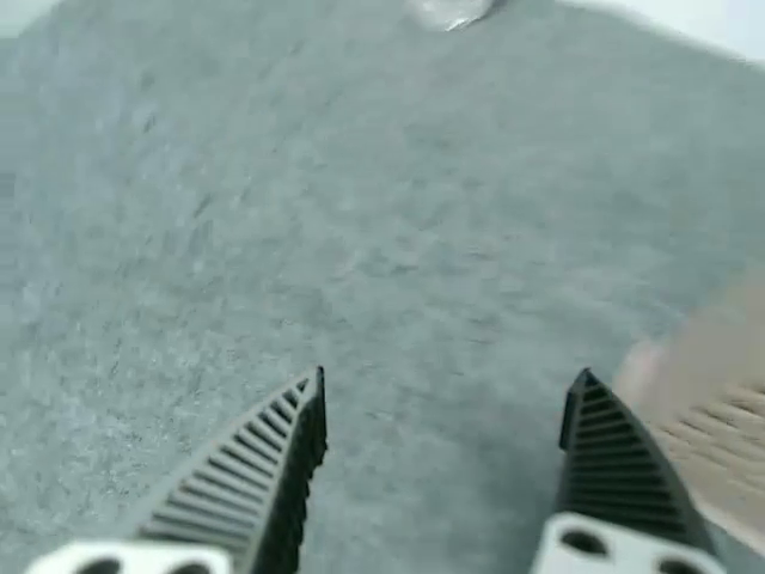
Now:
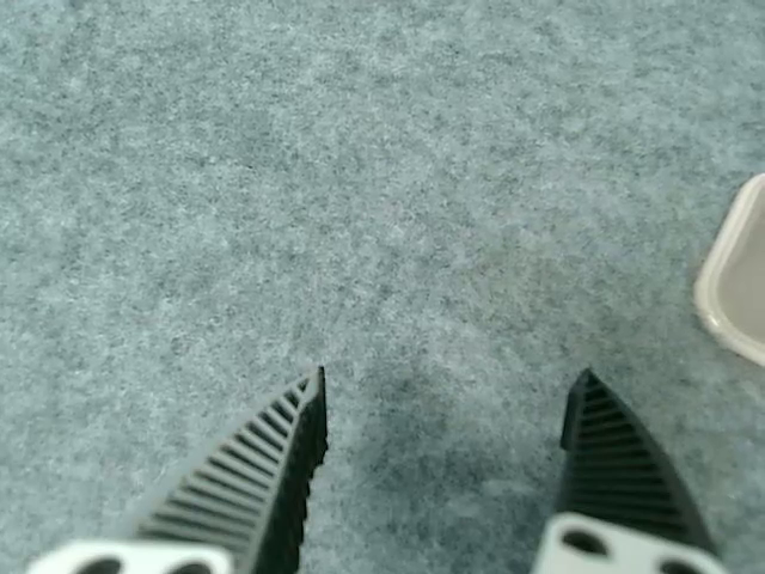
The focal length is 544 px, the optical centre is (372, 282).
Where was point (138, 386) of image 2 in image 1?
hidden
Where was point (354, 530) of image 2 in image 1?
out of view
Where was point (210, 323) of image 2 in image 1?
hidden
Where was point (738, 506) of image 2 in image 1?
out of view
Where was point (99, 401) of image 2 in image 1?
hidden
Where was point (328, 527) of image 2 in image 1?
out of view
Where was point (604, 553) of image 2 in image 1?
on the gripper
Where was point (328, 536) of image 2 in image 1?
out of view
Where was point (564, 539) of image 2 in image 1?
on the gripper
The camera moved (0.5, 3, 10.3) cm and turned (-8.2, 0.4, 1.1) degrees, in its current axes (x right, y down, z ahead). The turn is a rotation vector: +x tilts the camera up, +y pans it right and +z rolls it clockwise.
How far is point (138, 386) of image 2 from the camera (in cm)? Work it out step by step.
Match in image 1: hidden, so can't triangulate
Depth: about 13.7 cm
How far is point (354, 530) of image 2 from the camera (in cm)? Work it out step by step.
Match in image 1: out of view, so can't triangulate
Depth: about 12.9 cm
